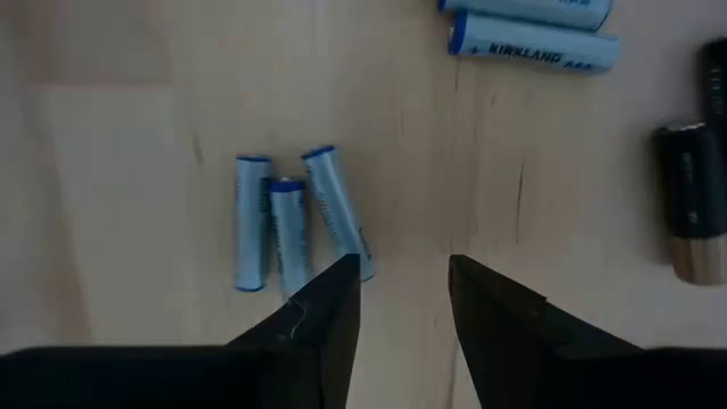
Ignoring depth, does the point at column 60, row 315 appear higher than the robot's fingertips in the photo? No
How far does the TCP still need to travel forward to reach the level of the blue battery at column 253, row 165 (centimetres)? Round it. Approximately 1 cm
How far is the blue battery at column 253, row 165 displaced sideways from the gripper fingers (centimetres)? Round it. 4 cm left
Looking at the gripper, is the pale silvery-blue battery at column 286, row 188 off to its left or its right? Left
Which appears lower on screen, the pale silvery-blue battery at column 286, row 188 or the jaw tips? The jaw tips
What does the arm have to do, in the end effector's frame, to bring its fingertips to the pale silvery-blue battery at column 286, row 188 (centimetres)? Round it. 3 cm left / 2 cm up / 1 cm forward
